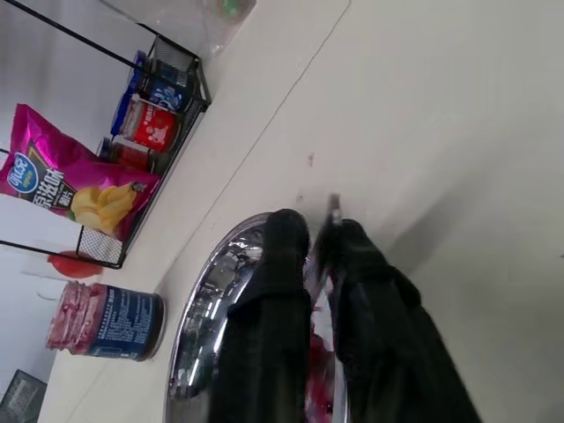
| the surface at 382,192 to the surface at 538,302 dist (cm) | 6.8 |
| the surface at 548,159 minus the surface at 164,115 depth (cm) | -39.1 |
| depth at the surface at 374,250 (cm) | 7.9 |
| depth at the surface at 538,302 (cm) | 8.7 |
